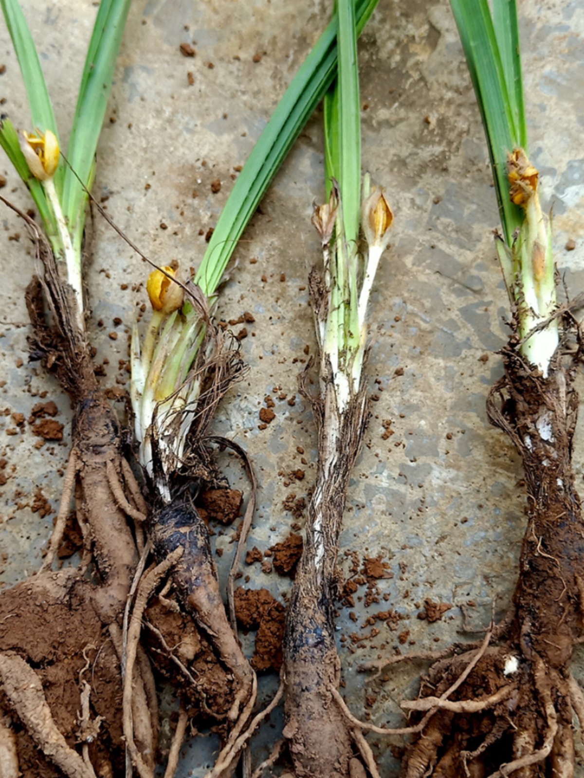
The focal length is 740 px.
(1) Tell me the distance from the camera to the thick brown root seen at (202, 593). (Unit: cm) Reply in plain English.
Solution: I'd say 19.6 centimetres.
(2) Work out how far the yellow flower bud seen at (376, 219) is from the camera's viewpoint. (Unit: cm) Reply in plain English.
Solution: Approximately 20.9 centimetres.
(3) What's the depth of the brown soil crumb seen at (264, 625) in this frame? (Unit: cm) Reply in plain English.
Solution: The brown soil crumb seen at (264, 625) sits about 20.3 centimetres away.
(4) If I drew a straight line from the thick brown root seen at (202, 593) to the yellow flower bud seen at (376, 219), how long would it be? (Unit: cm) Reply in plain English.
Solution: I get 11.3 centimetres.
